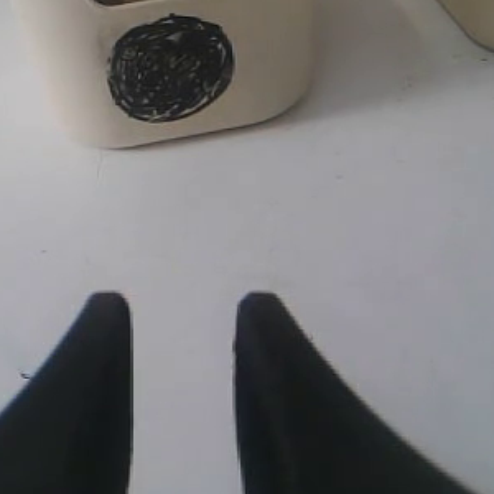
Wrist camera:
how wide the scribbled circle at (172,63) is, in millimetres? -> 68 mm
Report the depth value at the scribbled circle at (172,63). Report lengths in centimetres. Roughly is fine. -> 43 cm
